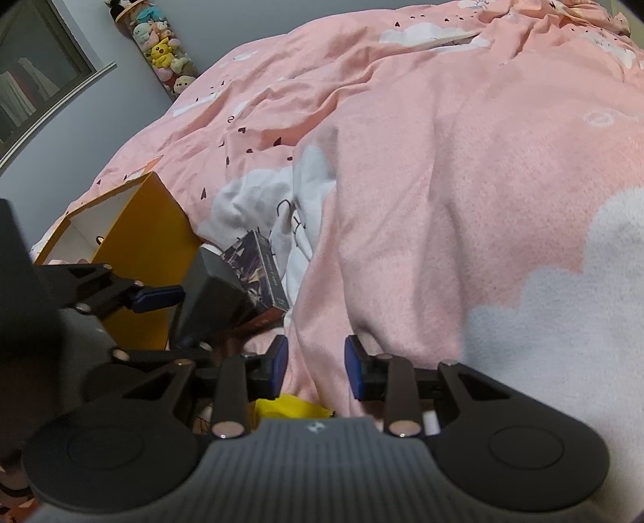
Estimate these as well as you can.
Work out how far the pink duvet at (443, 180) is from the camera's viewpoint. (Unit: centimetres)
~12.2 centimetres

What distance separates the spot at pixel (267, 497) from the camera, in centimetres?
~3.7 centimetres

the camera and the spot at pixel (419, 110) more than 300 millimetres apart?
no

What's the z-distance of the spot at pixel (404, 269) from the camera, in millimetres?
~133 millimetres

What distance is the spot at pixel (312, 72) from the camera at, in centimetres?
~40.3 centimetres

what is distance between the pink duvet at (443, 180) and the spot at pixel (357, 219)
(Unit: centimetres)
~5.8 centimetres

